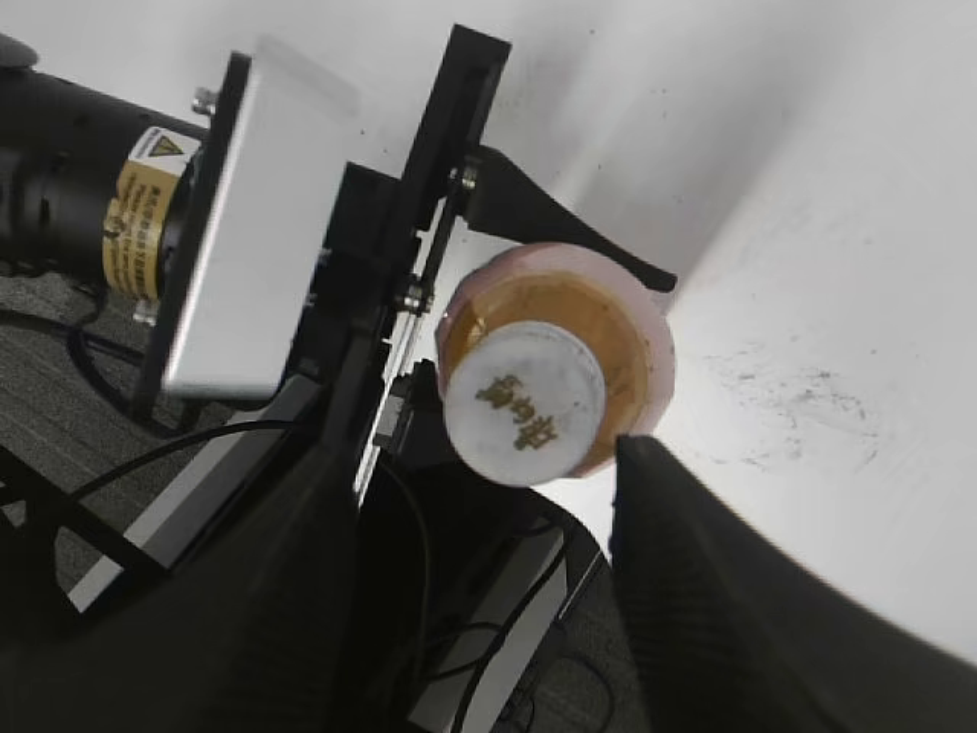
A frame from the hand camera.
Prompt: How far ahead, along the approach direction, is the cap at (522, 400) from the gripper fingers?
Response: 0.9 in

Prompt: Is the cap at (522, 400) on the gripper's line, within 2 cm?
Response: yes

